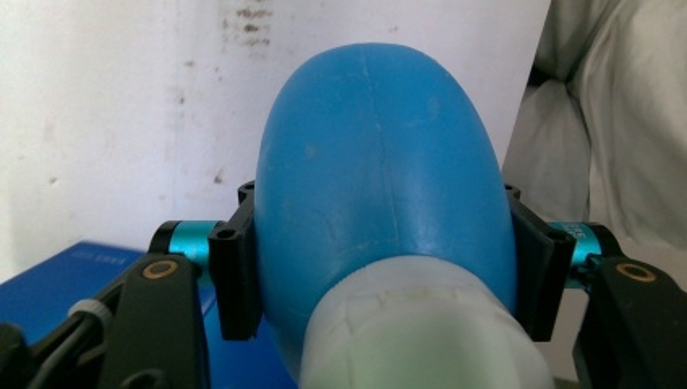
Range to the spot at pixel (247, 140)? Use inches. Its depth is about 12.5 in.
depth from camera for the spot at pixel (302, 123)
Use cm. The depth is 8.5 cm.
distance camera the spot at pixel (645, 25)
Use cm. About 35.9 cm.
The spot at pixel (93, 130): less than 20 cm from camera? No.
